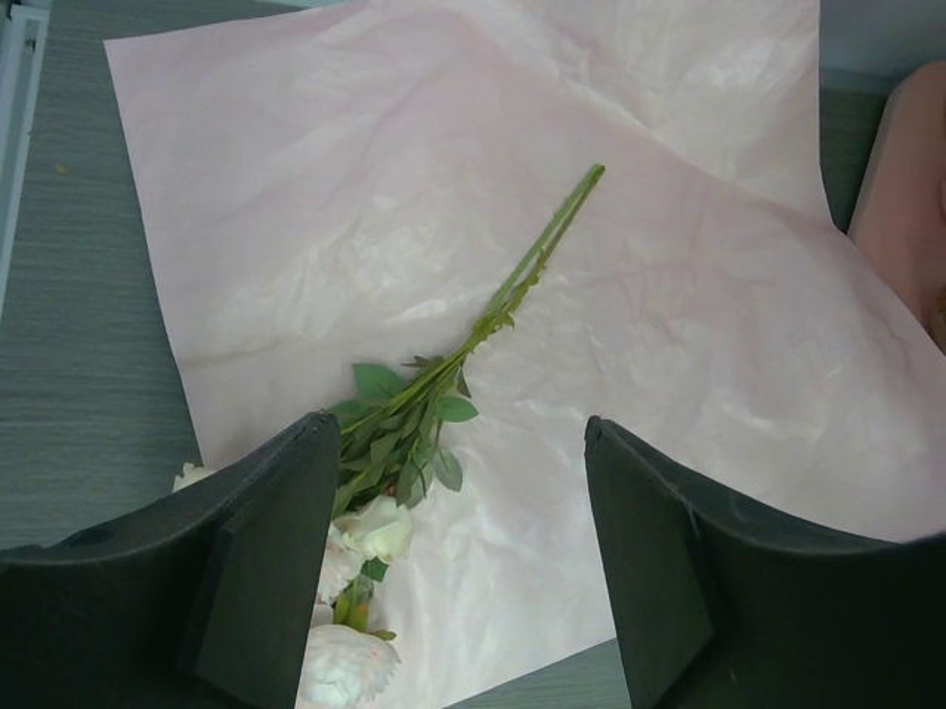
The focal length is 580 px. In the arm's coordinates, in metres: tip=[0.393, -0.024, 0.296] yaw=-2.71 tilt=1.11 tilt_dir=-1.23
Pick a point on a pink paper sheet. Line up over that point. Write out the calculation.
Pink paper sheet: at (349, 166)
Spot straight below the gripper: (394, 466)
Gap right in the image ≈ -0.039 m
Gap up in the image ≈ 0.224 m
Image right, in the arm's axes = (cos(yaw), sin(yaw)) = (cos(-2.71), sin(-2.71)) = (-0.908, -0.418)
Image up, in the arm's axes = (-sin(yaw), cos(yaw)) = (0.418, -0.908)
Move = gap right × image right + gap up × image up = -0.039 × (-0.908, -0.418) + 0.224 × (0.418, -0.908) = (0.129, -0.187) m
Target = tip + move = (0.393, -0.024) + (0.129, -0.187) = (0.522, -0.211) m
Distance to move = √(0.129² + (-0.187)²) = 0.227 m
Already lined up (within 0.02 m)? 0.227 ≥ 0.02, so no
